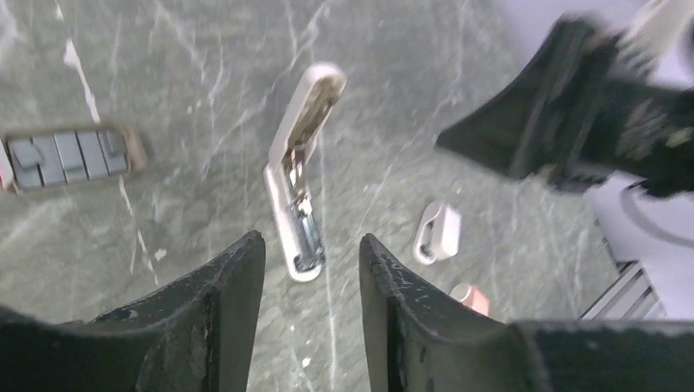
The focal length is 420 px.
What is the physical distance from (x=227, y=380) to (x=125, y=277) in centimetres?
22.9

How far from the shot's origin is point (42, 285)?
0.254 meters

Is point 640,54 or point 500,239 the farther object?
point 500,239

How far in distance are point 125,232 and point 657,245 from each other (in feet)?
2.385

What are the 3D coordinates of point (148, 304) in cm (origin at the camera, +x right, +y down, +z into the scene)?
(-4.0, 2.2, 8.2)

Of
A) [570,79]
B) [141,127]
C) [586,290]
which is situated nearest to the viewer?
[570,79]

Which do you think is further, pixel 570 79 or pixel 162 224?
pixel 162 224

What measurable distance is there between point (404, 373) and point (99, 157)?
0.980ft

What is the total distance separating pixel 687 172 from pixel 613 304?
1.506 ft

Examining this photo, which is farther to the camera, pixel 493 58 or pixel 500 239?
pixel 493 58

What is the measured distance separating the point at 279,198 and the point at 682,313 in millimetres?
668

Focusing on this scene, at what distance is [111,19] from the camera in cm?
32.5

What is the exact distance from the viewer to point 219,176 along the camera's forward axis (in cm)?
33.8

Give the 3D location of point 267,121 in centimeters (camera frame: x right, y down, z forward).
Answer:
(-7.3, -6.8, 37.9)

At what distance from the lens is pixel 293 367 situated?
1.075 feet

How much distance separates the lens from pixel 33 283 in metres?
0.251

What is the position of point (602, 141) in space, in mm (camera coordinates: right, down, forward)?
(150, -32, 249)

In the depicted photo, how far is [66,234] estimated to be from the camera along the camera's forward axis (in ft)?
0.879

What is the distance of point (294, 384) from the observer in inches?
12.76

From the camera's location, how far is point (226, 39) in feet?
1.245

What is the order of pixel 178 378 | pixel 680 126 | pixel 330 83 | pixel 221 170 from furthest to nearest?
pixel 221 170, pixel 330 83, pixel 680 126, pixel 178 378

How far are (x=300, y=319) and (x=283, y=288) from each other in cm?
2.9

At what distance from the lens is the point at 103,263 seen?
27.5cm
